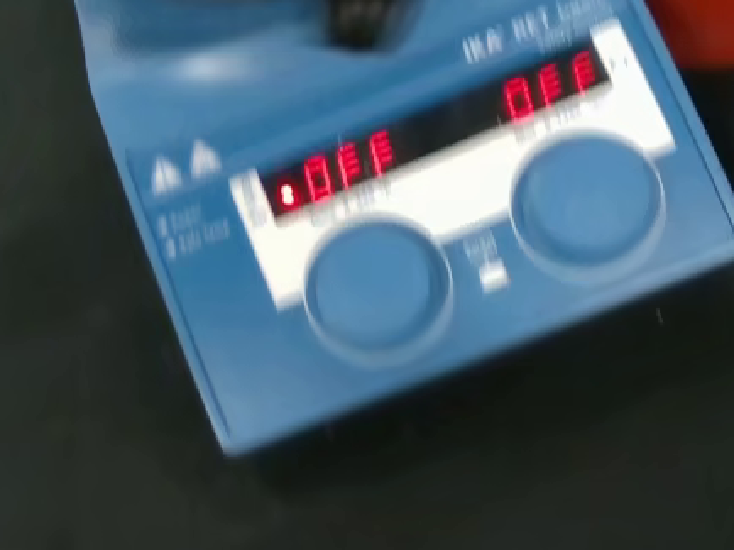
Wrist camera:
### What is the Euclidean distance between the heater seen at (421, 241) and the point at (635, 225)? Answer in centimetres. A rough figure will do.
6 centimetres.

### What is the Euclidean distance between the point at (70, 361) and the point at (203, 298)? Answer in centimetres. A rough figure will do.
8 centimetres.

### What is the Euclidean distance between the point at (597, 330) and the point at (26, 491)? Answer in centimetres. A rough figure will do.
18 centimetres.

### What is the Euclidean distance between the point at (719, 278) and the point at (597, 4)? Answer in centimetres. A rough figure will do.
9 centimetres.

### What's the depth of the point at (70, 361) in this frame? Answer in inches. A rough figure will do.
13 inches.

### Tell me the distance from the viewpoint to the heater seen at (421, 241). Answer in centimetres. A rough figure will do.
28 centimetres.

